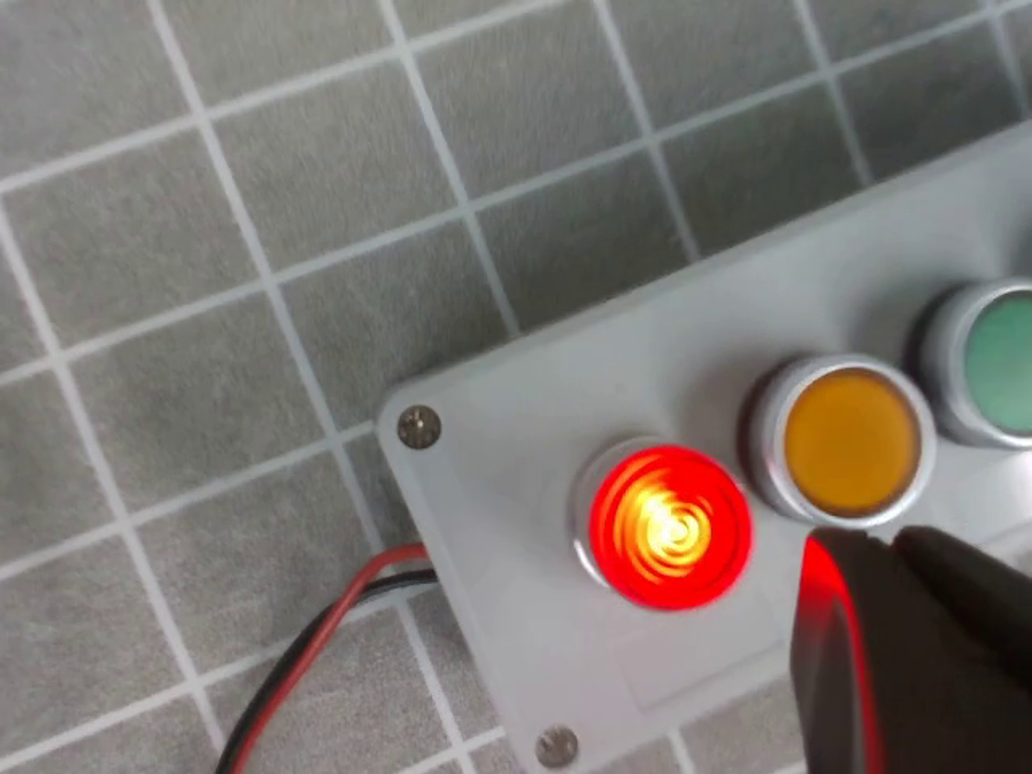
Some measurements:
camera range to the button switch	14.6cm
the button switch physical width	2.6cm
